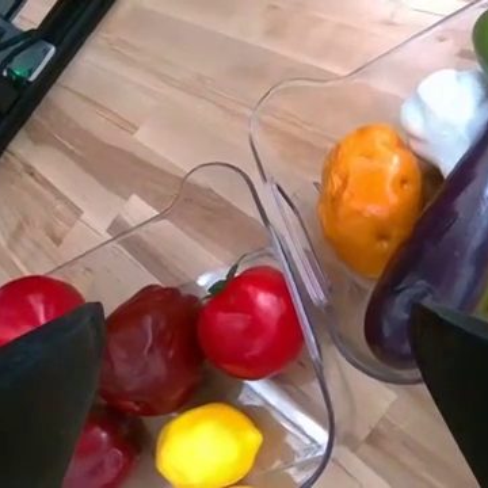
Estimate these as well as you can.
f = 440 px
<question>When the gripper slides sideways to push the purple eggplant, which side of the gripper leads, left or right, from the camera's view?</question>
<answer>right</answer>
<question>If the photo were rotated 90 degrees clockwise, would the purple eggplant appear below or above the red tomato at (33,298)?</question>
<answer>below</answer>
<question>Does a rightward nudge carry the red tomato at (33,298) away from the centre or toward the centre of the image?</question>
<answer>toward the centre</answer>
